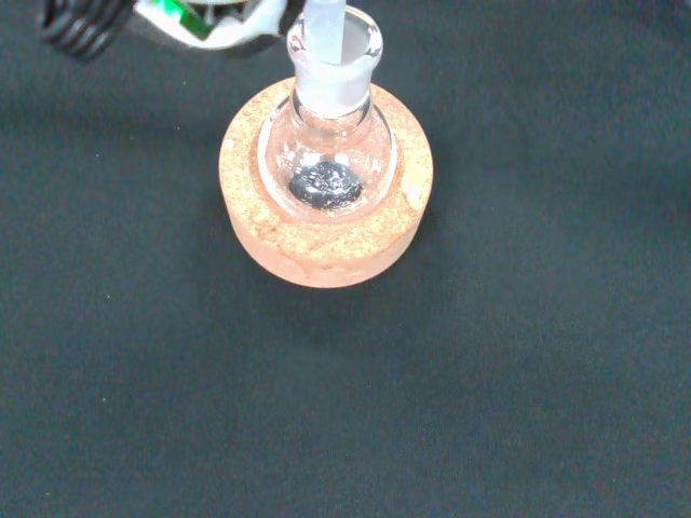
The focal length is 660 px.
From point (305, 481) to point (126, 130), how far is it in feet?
0.518

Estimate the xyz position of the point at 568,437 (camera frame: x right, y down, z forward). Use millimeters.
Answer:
(80, 65, 242)

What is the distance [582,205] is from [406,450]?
0.125 meters

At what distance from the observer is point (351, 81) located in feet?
0.622

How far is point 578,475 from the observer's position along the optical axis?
23.7 cm

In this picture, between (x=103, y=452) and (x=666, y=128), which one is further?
(x=666, y=128)

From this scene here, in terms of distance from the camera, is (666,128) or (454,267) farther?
(666,128)

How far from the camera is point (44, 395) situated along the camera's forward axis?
0.769 ft

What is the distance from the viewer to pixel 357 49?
18.7 centimetres

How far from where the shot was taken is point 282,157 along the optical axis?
0.757ft

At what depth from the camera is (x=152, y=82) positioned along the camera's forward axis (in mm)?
283

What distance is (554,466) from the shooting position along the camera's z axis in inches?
9.36

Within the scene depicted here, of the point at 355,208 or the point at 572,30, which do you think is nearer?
the point at 355,208

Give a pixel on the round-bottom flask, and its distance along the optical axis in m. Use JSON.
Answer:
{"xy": [326, 151], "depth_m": 0.222}

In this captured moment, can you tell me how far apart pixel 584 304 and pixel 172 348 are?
0.159 m

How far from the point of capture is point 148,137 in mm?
273

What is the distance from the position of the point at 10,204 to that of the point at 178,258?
0.069 meters

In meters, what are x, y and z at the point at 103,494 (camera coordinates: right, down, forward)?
(-0.083, 0.079, 0.224)
